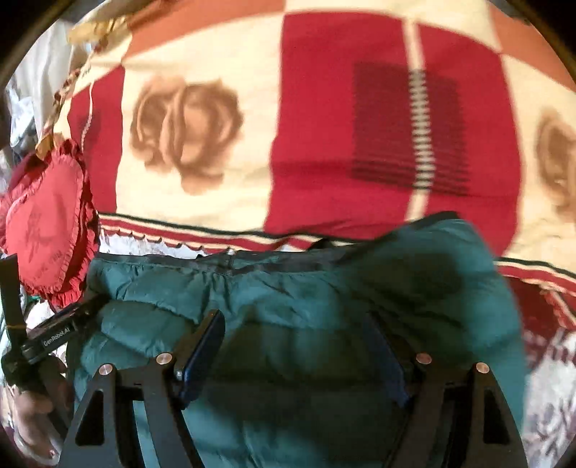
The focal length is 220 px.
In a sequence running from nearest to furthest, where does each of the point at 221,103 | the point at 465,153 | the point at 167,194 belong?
1. the point at 465,153
2. the point at 221,103
3. the point at 167,194

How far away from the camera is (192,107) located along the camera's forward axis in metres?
0.199

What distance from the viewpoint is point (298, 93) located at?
0.172 metres

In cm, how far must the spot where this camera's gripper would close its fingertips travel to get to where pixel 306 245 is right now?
9.7

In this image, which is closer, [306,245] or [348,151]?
[348,151]

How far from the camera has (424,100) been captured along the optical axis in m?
0.144

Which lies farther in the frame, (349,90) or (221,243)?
(221,243)

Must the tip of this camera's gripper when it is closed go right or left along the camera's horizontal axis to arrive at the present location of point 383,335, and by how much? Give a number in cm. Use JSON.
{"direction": "right", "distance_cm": 4.0}

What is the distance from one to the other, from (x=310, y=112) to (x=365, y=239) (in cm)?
13.2

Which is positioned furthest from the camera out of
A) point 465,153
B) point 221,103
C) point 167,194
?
point 167,194

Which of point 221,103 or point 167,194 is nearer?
point 221,103

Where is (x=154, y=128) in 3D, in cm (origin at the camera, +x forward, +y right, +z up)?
(22.0, -18.0, 16.7)

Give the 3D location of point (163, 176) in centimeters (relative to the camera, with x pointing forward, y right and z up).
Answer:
(23.7, -16.1, 9.9)

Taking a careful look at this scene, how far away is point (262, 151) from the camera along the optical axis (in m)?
0.197

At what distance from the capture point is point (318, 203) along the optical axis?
19.8 centimetres

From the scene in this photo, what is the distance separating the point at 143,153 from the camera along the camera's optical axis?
0.237 metres

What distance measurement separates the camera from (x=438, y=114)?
5.69 inches

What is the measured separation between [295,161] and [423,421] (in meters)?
0.204

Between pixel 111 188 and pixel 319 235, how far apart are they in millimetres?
338

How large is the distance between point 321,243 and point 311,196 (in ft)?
0.147

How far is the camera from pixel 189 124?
0.682 feet

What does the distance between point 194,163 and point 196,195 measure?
38 mm

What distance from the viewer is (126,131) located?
230mm

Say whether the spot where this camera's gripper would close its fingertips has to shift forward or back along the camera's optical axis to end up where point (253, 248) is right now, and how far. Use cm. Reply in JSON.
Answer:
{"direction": "forward", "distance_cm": 9.6}

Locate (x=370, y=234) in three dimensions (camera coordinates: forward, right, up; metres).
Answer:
(0.199, 0.076, 0.018)

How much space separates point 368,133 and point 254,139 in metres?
0.109

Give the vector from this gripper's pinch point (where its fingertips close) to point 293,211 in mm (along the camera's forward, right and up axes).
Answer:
(76, 2, 76)
